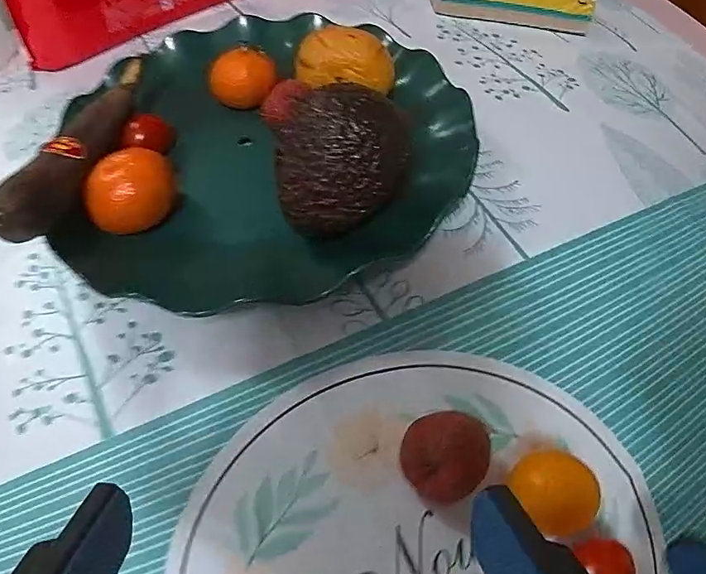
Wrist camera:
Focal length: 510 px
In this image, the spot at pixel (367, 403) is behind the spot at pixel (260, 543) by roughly 1.3 inches.
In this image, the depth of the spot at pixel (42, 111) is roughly 12.4 inches.
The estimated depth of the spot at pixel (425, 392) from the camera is 7.9 inches.
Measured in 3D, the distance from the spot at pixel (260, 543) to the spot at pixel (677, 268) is 9.9 inches.
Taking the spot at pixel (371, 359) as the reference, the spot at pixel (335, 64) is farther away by 1.8 inches.
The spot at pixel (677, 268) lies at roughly 9.6 inches from the camera.
